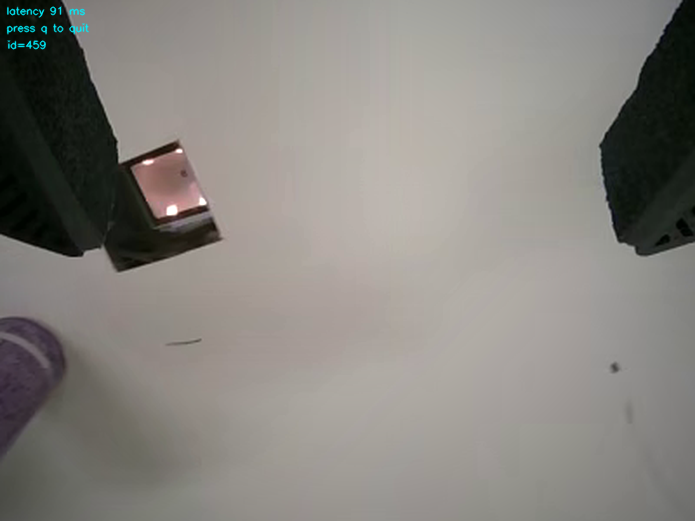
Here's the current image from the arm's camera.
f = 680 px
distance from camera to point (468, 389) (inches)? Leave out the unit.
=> 16.2
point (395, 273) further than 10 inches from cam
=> Yes.
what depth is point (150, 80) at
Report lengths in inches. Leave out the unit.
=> 13.7
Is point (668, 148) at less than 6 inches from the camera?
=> Yes.
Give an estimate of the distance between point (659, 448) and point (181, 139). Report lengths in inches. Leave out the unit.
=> 13.3
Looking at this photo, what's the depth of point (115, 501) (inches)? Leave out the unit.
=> 18.5
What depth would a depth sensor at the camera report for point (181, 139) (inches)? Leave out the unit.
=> 14.2
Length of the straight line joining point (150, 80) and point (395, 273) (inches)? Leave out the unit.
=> 6.5
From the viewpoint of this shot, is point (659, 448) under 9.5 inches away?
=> No.
